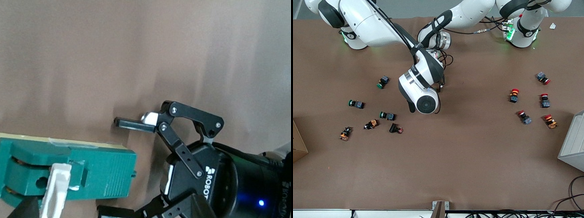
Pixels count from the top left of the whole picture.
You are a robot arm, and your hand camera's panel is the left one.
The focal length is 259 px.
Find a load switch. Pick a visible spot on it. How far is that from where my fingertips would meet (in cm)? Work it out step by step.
Where the fingertips would meet: pixel (115, 200), depth ≈ 16.4 cm
Load switch: pixel (64, 175), depth ≈ 17.4 cm
Ahead = object depth - fingertip depth = 17.4 - 16.4 = 1.0 cm
Right of the fingertips ≈ -3.5 cm
Down from the fingertips ≈ -1.3 cm
Straight-line distance = sqrt(ahead^2 + right^2 + down^2) = sqrt(1.0^2 + (-3.5)^2 + (-1.3)^2) = 3.9 cm
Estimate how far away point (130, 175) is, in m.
0.244
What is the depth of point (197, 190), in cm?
25.9
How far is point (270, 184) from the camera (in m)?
0.239
